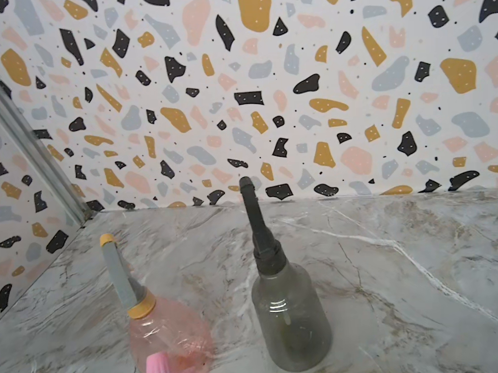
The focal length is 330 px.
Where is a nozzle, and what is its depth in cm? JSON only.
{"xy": [268, 253], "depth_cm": 32.1}
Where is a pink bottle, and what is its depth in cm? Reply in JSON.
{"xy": [170, 329], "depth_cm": 37.9}
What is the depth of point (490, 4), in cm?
43.7
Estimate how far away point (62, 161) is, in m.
0.765
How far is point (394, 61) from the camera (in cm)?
50.4
